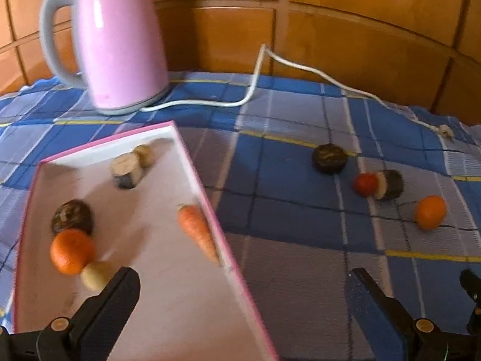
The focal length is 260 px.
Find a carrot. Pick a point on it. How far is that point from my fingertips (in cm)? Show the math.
Where the fingertips would meet: at (240, 261), depth ≈ 13.1 cm
Carrot: at (197, 231), depth ≈ 21.0 cm
Forward = object depth − fingertip depth = 21.0 − 13.1 = 7.9 cm
Right of the fingertips ≈ -3.6 cm
Down from the fingertips ≈ -0.3 cm
Total distance = √(forward² + right² + down²) = √(7.9² + (-3.6)² + (-0.3)²) = 8.7 cm
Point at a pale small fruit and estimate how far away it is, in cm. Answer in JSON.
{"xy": [96, 275], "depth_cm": 17.0}
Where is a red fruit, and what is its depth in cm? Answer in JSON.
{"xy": [366, 184], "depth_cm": 26.8}
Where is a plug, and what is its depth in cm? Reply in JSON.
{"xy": [445, 131], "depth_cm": 36.6}
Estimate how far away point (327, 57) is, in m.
0.45
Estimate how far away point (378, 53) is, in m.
0.41
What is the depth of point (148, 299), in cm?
18.2
